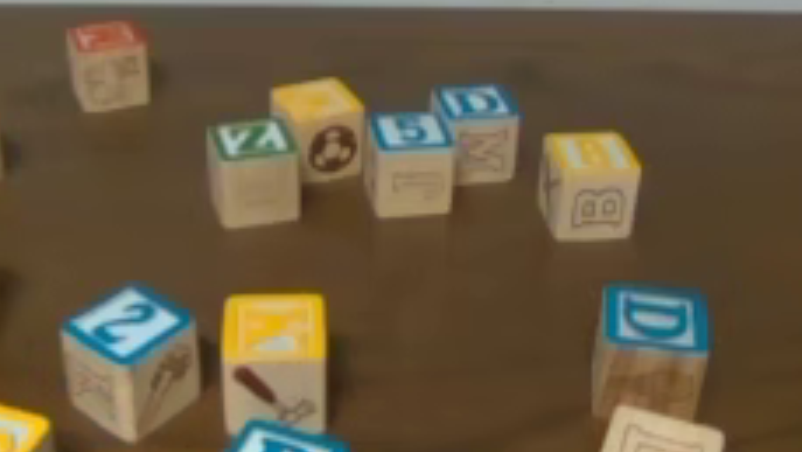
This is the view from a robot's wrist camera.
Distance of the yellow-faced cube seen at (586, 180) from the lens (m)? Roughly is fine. 0.43 meters
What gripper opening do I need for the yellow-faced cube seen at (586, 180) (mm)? 35 millimeters
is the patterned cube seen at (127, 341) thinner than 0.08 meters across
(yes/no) Yes
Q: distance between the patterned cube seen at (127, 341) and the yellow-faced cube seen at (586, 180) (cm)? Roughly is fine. 19 centimeters
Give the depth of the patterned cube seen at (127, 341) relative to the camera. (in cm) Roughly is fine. 33 centimeters
